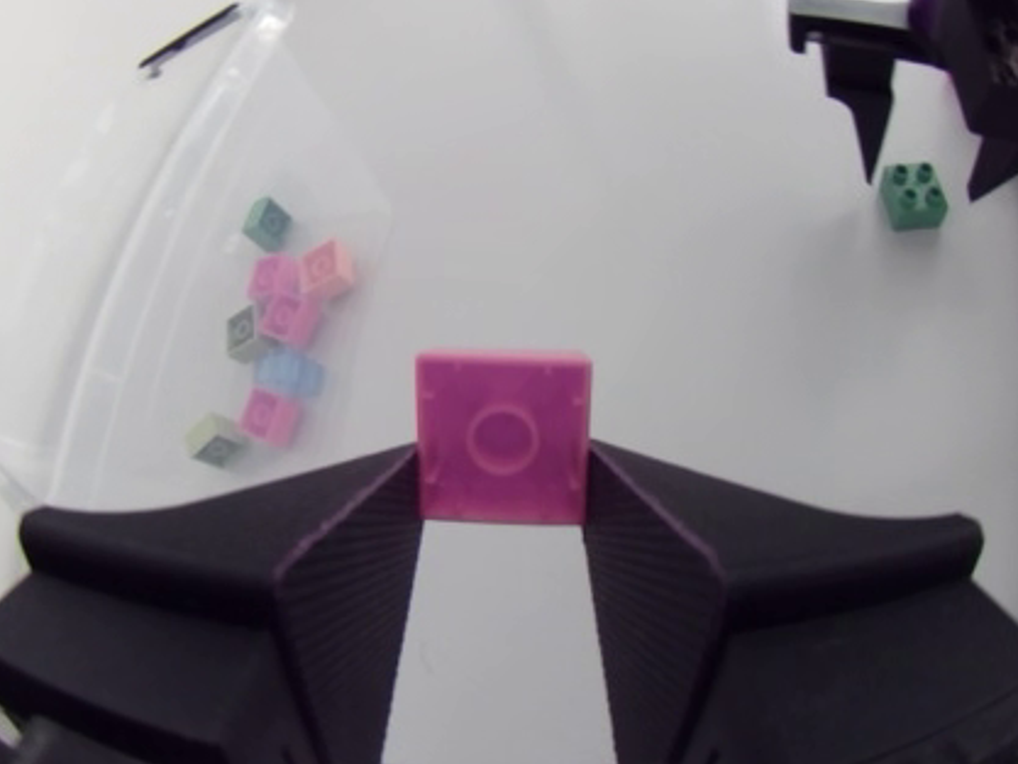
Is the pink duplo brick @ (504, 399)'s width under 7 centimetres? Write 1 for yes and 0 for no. 1
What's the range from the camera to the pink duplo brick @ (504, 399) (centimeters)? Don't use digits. nine centimetres
